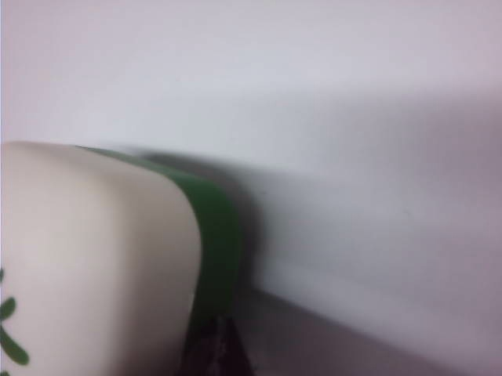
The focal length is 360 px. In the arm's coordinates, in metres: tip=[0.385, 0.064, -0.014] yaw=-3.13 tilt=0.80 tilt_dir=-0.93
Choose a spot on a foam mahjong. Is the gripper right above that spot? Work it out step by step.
Foam mahjong: pixel (95, 259)
Going straight down, the gripper lands at: (222, 325)
Offset right in the image ≈ -0.010 m
Offset up in the image ≈ 0.020 m
Image right, in the arm's axes = (cos(yaw), sin(yaw)) = (cos(-3.13), sin(-3.13)) = (-1.000, -0.012)
Image up, in the arm's axes = (-sin(yaw), cos(yaw)) = (0.012, -1.000)
Move = offset right * image right + offset up * image up = -0.010 * (-1.000, -0.012) + 0.020 * (0.012, -1.000) = (0.010, -0.020) m
Goal = tip + move = (0.385, 0.064) + (0.010, -0.020) = (0.395, 0.044) m
Distance to move = sqrt(0.010^2 + (-0.020)^2) = 0.022 m
Lined up (within 0.02 m)? 0.022 >= 0.02, so no
